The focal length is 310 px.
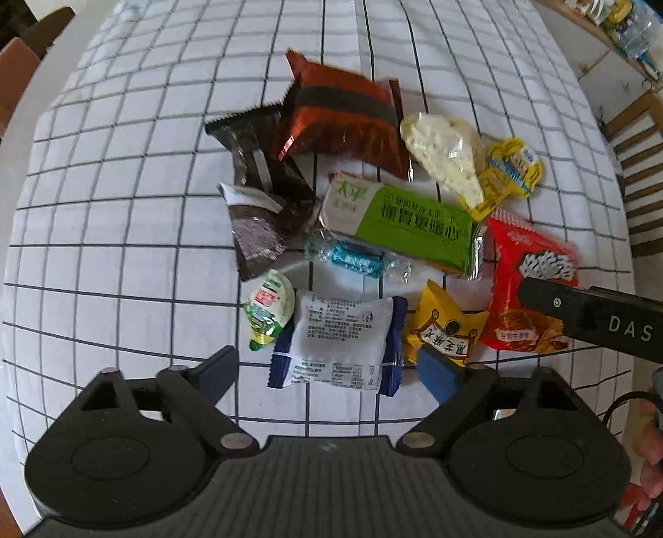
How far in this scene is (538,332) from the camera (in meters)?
0.177

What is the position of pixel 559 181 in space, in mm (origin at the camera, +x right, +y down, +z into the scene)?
(230, -95, 236)

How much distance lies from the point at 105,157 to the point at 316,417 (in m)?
0.269

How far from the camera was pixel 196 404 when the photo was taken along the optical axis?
0.071m

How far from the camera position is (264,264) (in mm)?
193

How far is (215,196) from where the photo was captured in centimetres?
20.6

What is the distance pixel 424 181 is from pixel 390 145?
4.7 centimetres

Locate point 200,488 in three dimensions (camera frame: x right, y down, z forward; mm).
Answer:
(-23, 38, 43)

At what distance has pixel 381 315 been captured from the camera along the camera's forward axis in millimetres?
192

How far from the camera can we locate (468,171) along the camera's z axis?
0.565ft

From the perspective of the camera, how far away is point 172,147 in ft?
0.684

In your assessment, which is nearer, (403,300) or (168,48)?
(403,300)

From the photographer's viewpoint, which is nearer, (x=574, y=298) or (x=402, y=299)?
(x=574, y=298)

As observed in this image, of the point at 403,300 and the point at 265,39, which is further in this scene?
the point at 265,39

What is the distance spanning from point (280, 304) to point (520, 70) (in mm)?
379

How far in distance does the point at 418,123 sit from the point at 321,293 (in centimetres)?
12.5

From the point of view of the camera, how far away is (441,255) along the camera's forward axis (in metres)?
0.193

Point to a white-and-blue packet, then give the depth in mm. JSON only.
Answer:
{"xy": [340, 344], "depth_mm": 184}
